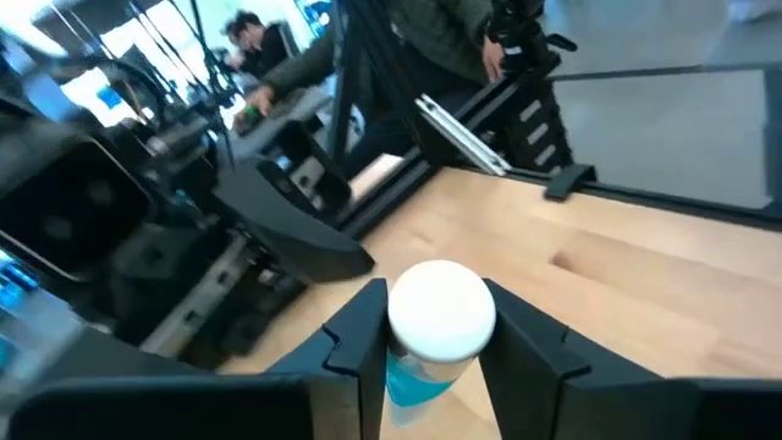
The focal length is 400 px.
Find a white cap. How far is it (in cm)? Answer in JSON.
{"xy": [441, 301], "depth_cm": 8.7}
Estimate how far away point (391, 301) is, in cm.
8.7
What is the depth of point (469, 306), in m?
0.087
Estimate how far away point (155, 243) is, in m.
0.162
